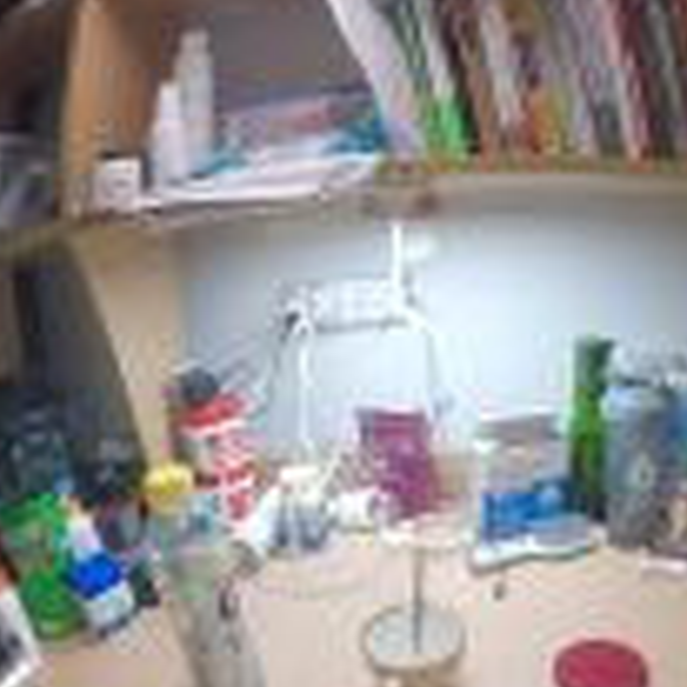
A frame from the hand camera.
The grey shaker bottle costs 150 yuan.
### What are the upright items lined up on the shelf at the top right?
They are books.

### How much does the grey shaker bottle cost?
150 yuan

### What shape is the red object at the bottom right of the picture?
It is round.

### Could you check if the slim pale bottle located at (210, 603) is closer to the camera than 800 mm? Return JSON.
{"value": true}

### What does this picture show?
It shows a cluttered desk with bottles, containers and other everyday items beneath a wooden shelf holding books and papers.

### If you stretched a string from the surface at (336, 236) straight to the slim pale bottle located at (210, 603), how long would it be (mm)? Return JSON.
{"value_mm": 652}

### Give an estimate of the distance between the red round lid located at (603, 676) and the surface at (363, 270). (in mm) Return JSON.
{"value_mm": 708}

